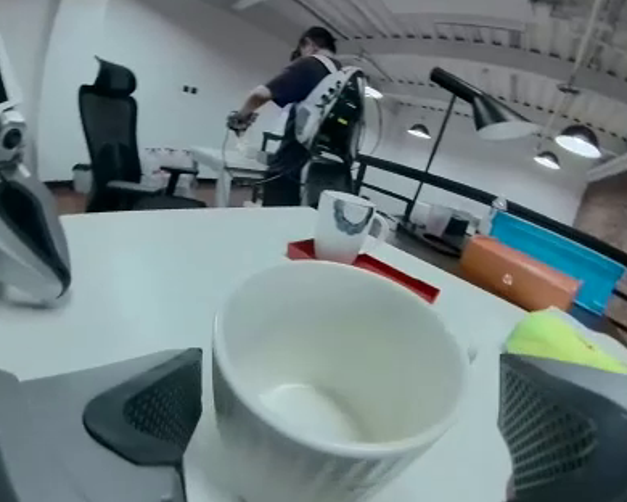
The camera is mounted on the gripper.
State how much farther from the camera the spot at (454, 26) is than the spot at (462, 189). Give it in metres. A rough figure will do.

0.7

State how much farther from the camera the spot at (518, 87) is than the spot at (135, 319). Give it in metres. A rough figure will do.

2.5

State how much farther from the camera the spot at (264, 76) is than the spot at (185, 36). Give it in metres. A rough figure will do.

1.0

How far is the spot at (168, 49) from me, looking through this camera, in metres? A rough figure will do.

2.6

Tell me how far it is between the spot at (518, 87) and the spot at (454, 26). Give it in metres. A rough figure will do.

1.7

